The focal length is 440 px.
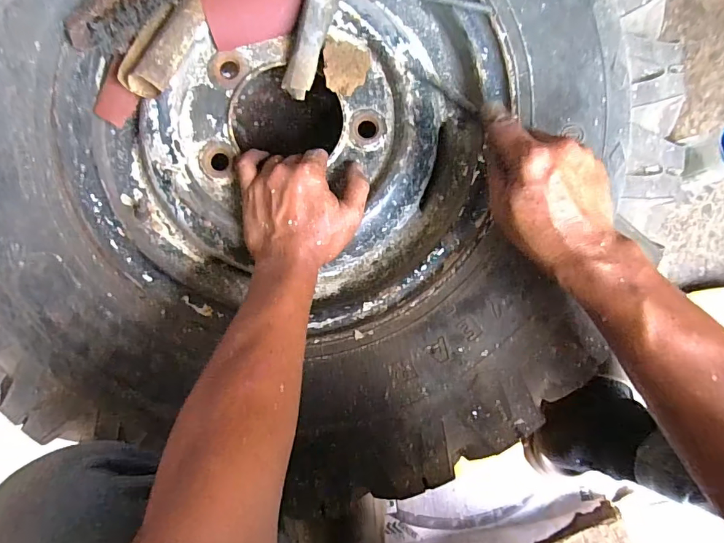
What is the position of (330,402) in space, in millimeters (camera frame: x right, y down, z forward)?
(-29, 119, 403)

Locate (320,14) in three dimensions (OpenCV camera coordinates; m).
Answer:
(-0.040, -0.244, 0.410)

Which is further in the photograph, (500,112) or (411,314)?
(411,314)

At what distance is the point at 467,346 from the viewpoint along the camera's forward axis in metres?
0.407

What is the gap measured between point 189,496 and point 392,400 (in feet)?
0.704

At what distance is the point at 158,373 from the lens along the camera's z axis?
0.392m

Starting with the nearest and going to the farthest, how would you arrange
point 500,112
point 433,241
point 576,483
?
point 500,112, point 433,241, point 576,483

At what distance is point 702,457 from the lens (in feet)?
0.968

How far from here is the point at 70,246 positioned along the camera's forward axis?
39.7 centimetres

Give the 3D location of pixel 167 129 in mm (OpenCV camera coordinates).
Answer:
(-193, -140, 424)

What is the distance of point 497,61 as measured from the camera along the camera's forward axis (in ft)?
1.421

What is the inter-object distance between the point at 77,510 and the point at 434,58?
48.8 centimetres

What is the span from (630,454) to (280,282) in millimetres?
402

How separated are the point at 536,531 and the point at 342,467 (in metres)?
0.345

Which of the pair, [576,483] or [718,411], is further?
[576,483]

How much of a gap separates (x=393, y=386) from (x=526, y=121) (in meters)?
0.282

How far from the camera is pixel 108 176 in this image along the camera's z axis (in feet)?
1.448

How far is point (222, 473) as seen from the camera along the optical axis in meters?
0.232

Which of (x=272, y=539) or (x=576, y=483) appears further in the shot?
(x=576, y=483)

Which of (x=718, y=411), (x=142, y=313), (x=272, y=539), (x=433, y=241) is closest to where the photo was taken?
(x=272, y=539)

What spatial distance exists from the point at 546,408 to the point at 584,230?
33.7cm

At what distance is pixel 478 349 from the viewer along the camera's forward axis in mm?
407

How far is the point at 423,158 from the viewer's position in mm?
450
